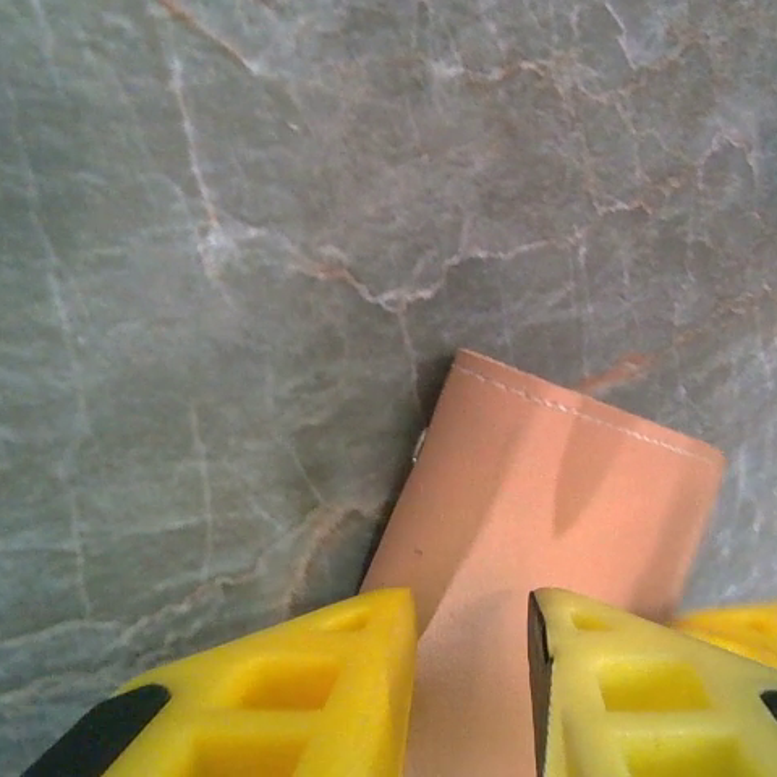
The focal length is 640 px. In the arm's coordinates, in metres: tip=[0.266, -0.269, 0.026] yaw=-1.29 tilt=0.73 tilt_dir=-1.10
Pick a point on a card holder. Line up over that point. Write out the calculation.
Card holder: at (572, 486)
Going straight down, the gripper lands at: (476, 625)
Offset right in the picture ~ 0.015 m
Offset up in the picture ~ 0.020 m
Picture right, in the arm's axes = (cos(yaw), sin(yaw)) = (cos(-1.29), sin(-1.29)) = (0.277, -0.961)
Picture up, in the arm's axes = (-sin(yaw), cos(yaw)) = (0.961, 0.277)
Move = offset right * picture right + offset up * picture up = 0.015 * (0.277, -0.961) + 0.020 * (0.961, 0.277) = (0.023, -0.009) m
Target = tip + move = (0.266, -0.269) + (0.023, -0.009) = (0.289, -0.278) m
Distance to move = sqrt(0.023**2 + (-0.009)**2) = 0.025 m
Lined up before moving (within 0.02 m)? 0.025 >= 0.02, so no
